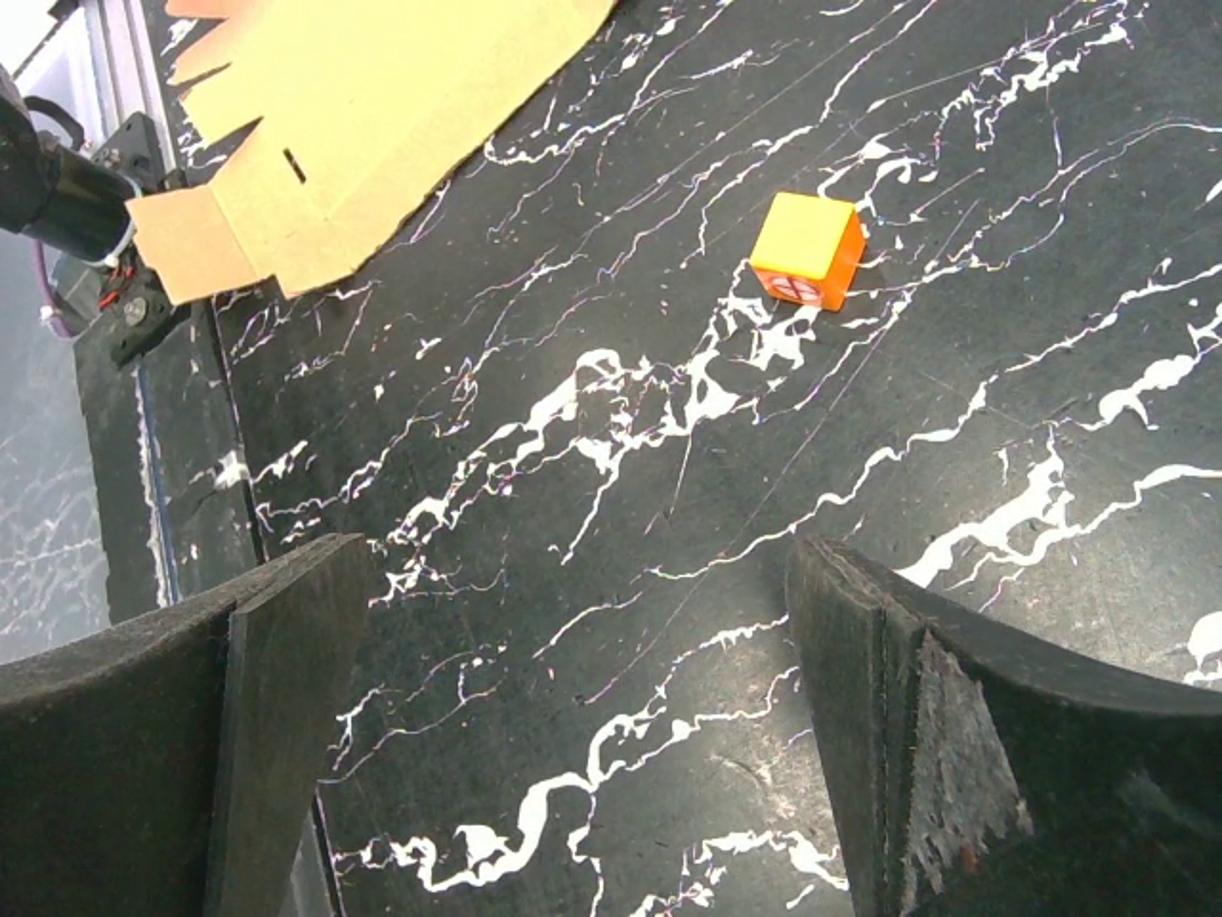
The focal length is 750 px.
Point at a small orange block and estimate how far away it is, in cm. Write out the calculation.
Pixel: (812, 243)
Opposite edges: (788, 301), (826, 199)
Size in the image = sqrt((826 - 788)^2 + (301 - 199)^2) = 109 px
True size ≈ 3.8 cm
Depth = focal length * true size / size in the image = 750 * 3.8 / 109 = 26.1 cm
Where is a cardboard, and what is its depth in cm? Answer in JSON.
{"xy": [371, 96], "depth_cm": 41.7}
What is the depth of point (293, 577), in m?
0.12
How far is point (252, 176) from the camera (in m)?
0.45
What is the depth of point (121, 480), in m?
0.46
